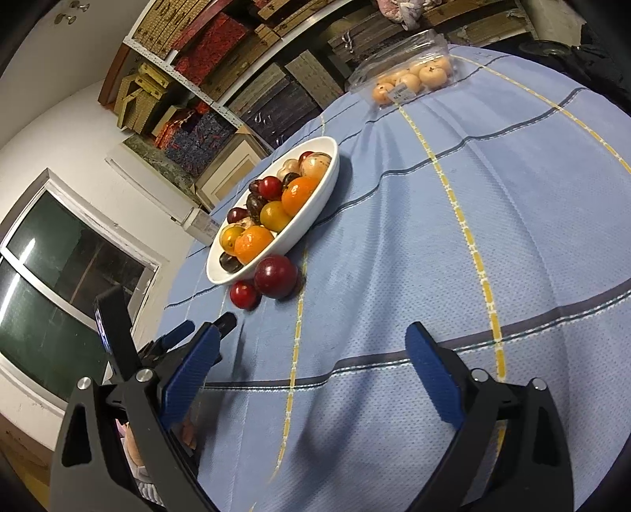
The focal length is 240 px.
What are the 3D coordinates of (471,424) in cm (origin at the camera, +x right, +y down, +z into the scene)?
(4.6, 4.8, 4.6)

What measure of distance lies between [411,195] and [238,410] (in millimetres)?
251

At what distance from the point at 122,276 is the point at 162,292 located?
30.2 centimetres

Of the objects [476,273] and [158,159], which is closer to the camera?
[476,273]

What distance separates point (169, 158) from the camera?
58.51 inches

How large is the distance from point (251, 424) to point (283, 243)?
17.3cm

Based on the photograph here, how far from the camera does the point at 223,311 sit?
1.025 ft

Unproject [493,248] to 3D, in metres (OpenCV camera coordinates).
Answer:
(0.110, -0.006, 0.117)

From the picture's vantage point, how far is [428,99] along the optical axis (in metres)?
0.251

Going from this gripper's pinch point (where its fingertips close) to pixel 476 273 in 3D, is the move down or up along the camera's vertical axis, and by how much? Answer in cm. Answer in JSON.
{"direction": "up", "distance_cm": 2.8}

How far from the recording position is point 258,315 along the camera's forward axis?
0.249m

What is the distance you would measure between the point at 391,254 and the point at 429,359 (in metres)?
0.097

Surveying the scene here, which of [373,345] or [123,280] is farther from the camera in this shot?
[123,280]

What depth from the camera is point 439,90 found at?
0.245 metres

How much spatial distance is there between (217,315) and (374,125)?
356 mm

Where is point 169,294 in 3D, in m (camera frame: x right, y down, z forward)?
(-0.378, 0.093, 0.563)

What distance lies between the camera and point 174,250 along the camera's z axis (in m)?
1.418

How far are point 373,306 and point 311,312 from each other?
2.45 inches

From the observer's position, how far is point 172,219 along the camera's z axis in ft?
4.751

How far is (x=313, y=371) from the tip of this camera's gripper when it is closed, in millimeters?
57

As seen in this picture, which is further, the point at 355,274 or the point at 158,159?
the point at 158,159

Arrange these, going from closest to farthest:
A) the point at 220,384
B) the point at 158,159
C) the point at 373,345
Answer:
the point at 373,345 < the point at 220,384 < the point at 158,159

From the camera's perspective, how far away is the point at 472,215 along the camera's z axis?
0.452 ft

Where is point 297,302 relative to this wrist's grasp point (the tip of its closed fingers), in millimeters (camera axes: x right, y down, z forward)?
(-14, 3, 89)

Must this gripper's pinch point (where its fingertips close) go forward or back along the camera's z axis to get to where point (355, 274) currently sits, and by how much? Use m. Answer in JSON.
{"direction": "forward", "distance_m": 0.058}

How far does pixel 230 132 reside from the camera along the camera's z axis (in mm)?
1328

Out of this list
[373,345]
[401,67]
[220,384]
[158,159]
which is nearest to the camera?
[373,345]
